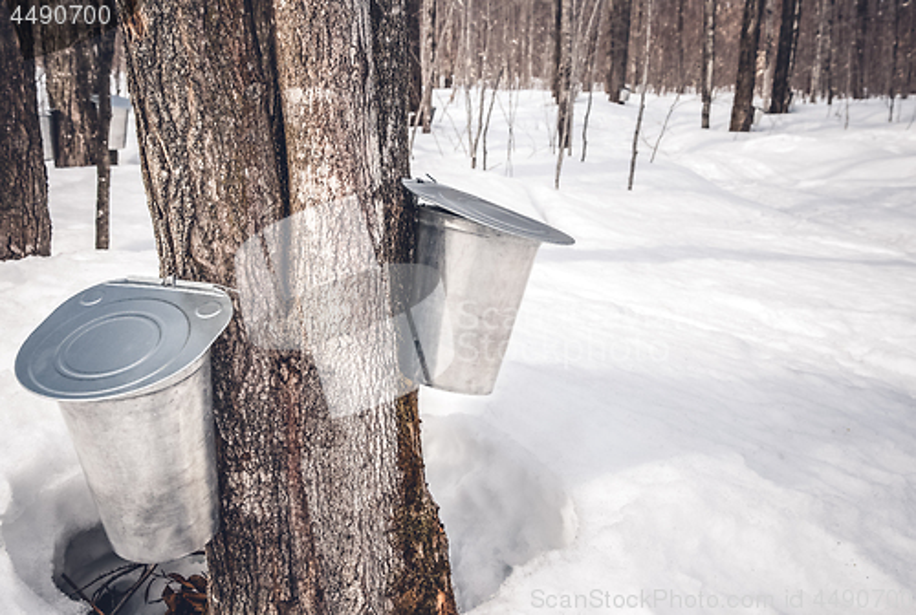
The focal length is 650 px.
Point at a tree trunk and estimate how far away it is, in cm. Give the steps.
Location: (103, 140)
Edges: (101, 248), (105, 33)
Span in pixels = √((105 − 101)² + (248 − 33)²) = 215 px
Physical span ≈ 83.1 cm
Distance from the camera = focal length × physical span / span in pixels = 650 × 83.1 / 215 = 251.2 cm
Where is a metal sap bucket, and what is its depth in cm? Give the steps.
Location: (138, 405)
Edges: (116, 280), (167, 559)
Span in pixels = √((167 − 116)² + (559 − 280)²) = 284 px
Physical span ≈ 37.7 cm
Distance from the camera = focal length × physical span / span in pixels = 650 × 37.7 / 284 = 86.3 cm
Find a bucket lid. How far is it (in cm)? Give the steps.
Location: (121, 339)
Edges: (17, 372), (231, 302)
Span in pixels = √((231 − 17)² + (372 − 302)²) = 225 px
Physical span ≈ 29.6 cm
Distance from the camera = focal length × physical span / span in pixels = 650 × 29.6 / 225 = 85.5 cm
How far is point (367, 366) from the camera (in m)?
1.001
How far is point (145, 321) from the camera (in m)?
0.875
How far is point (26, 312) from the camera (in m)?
1.734
